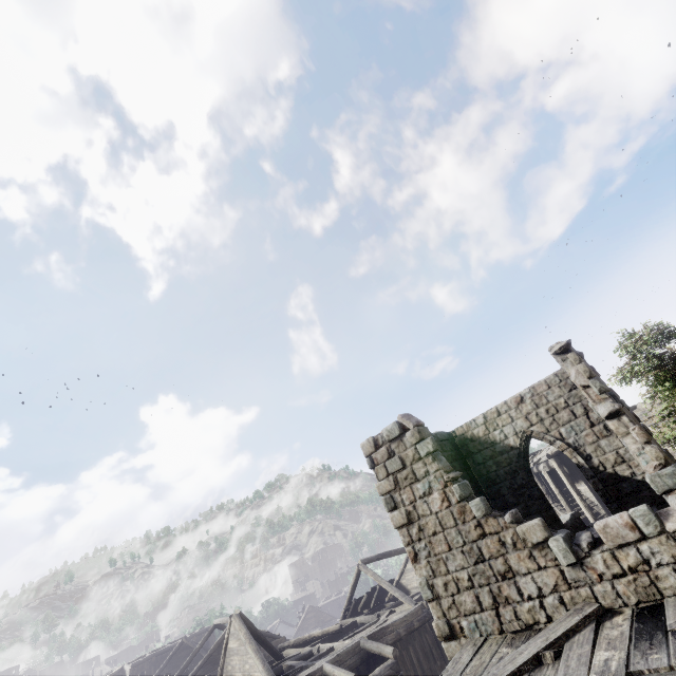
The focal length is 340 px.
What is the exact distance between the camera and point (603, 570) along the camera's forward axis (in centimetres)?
627

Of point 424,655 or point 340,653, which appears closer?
point 340,653

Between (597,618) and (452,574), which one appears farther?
(452,574)

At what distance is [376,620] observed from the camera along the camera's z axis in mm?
20484

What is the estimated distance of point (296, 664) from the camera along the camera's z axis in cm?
1794

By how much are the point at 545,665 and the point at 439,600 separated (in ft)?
9.87

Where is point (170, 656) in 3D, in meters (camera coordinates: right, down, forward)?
(-17.15, 32.62, 34.62)

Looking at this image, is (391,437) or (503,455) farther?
(503,455)

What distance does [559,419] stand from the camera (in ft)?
38.5

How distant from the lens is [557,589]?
6.67 m

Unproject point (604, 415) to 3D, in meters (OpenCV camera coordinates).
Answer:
(6.11, 1.78, 7.74)

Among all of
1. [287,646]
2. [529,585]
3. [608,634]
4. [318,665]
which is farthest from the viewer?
[287,646]

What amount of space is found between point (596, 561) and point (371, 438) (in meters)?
5.50

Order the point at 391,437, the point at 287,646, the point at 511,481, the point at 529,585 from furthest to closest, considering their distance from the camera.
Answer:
1. the point at 287,646
2. the point at 511,481
3. the point at 391,437
4. the point at 529,585

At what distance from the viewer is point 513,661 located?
565cm

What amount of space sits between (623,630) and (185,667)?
120ft

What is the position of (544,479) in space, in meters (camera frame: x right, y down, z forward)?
(15.39, 10.51, 25.19)

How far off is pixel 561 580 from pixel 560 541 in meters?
0.74

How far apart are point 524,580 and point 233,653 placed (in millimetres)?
19222

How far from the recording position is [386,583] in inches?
875

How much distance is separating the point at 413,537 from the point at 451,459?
4656 mm

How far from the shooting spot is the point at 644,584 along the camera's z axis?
232 inches

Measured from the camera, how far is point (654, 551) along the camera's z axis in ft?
19.3
